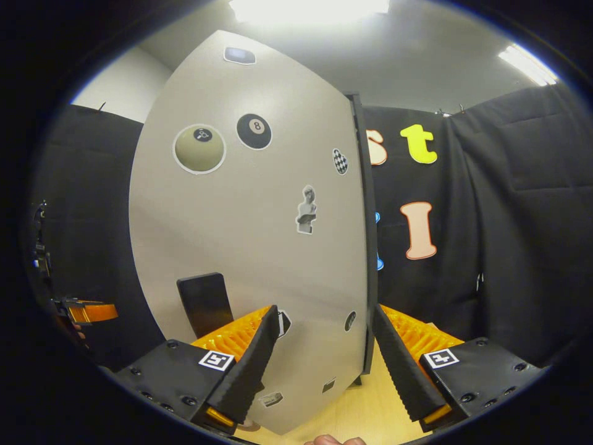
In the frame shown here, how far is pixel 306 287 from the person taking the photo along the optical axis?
0.231 m

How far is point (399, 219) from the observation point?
82.5 centimetres

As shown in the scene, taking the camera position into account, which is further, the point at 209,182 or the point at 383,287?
the point at 383,287

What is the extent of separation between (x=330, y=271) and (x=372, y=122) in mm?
1017

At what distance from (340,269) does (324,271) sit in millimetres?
41

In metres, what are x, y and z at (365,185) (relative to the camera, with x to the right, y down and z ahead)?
(0.131, -0.081, 0.354)

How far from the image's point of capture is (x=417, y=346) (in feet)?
0.230

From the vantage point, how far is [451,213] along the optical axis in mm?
773

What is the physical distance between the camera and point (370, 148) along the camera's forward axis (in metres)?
0.882

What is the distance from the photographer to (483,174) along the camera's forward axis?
0.622 m

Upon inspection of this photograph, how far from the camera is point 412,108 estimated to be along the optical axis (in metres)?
0.899

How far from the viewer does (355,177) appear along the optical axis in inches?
13.50

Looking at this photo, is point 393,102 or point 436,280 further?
point 393,102

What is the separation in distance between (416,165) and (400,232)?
416 mm

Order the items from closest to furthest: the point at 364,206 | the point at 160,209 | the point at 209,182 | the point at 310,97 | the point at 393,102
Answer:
the point at 160,209, the point at 209,182, the point at 310,97, the point at 364,206, the point at 393,102

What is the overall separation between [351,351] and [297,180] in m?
0.379

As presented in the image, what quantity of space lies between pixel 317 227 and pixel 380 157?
815 millimetres

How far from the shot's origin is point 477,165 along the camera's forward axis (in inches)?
25.70

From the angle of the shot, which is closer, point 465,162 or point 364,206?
point 364,206

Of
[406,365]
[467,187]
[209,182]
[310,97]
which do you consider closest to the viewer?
[406,365]

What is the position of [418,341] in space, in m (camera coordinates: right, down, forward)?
(0.064, 0.075, 0.074)

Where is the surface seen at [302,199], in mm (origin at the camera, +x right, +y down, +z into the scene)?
(7, -32, 236)

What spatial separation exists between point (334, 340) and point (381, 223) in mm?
685
